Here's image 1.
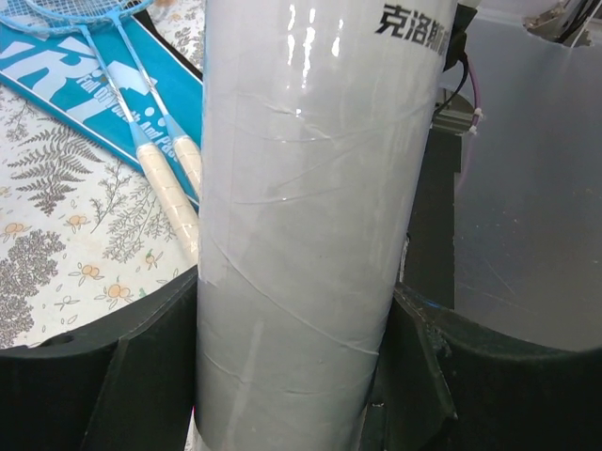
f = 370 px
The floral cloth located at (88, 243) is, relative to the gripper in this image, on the left.
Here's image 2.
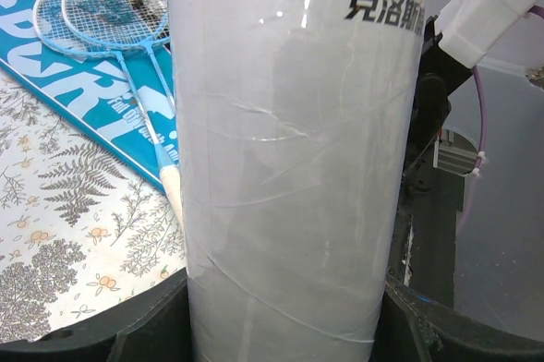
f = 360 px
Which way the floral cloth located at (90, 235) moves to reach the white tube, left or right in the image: right.
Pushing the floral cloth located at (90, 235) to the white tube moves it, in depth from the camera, closer
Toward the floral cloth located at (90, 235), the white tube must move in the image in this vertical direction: down.
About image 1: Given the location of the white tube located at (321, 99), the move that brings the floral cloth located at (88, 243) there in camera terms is 209 millimetres right, 41 millimetres up and 290 millimetres back.
